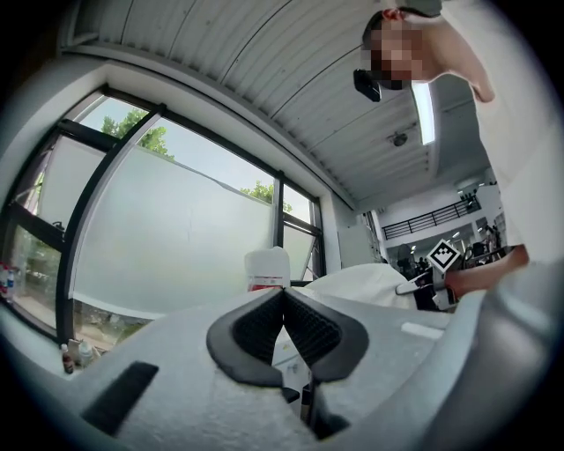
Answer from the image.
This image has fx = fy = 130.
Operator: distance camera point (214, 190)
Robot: Approximately 118.2 centimetres.
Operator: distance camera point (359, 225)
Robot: Approximately 171.0 centimetres.
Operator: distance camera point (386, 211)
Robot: Approximately 629.0 centimetres.
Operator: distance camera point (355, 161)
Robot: Approximately 195.7 centimetres.
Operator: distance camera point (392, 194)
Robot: Approximately 239.1 centimetres.
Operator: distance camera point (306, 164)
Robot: Approximately 186.3 centimetres.
